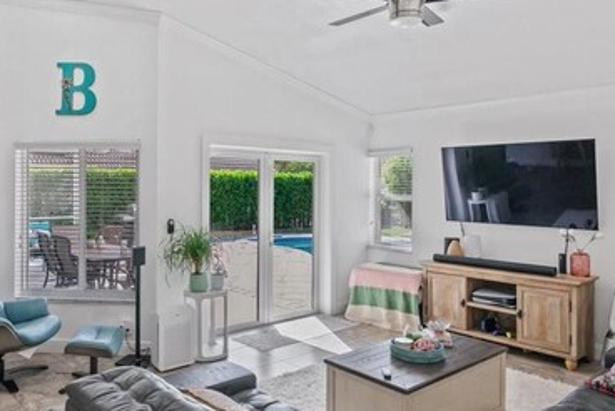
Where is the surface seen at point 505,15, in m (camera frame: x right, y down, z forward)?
(1.42, -1.38, 3.73)

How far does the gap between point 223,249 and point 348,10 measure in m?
2.83

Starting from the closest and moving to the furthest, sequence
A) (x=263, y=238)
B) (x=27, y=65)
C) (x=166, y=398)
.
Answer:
1. (x=166, y=398)
2. (x=27, y=65)
3. (x=263, y=238)

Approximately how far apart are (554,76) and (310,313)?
3.71 metres

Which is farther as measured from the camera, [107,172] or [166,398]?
[107,172]

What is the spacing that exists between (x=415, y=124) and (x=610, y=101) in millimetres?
2001

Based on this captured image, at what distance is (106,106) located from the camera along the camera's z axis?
4.72 meters

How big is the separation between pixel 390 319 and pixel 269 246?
5.17ft

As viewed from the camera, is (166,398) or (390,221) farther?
(390,221)

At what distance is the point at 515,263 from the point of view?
5.33 metres

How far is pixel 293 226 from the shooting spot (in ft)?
20.1

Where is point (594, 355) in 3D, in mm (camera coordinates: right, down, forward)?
(2592, 1348, 4971)

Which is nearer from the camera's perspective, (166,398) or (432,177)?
(166,398)

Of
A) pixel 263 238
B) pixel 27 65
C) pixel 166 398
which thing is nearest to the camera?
pixel 166 398

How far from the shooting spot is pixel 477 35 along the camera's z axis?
4126mm

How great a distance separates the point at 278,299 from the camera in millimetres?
6042

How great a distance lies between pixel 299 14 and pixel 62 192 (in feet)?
9.56

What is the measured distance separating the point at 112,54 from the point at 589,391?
15.0 ft

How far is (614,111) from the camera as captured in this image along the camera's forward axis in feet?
15.7

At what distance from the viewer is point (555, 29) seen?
384 centimetres

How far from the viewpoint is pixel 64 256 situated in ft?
16.2

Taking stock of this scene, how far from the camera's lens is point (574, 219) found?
4.93 m

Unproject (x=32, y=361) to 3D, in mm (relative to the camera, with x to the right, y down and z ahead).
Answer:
(-2507, 1416, 4476)
